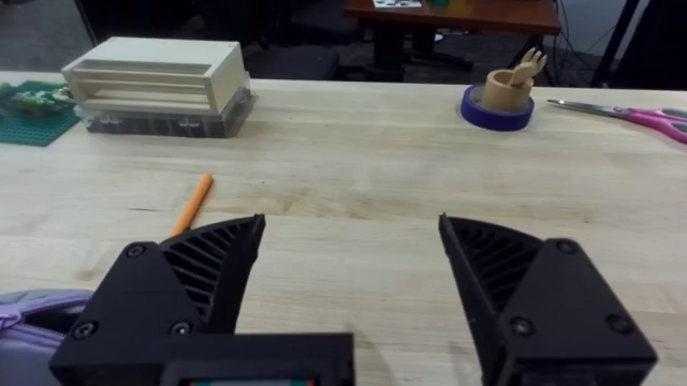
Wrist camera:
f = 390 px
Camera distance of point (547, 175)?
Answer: 0.454 m, roughly.
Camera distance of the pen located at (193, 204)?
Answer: 0.408 m, roughly.
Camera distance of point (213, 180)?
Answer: 0.446 m, roughly.
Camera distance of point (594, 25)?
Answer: 2.478 m, roughly.
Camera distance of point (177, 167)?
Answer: 0.466 m, roughly.
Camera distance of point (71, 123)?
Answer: 0.540 m, roughly.
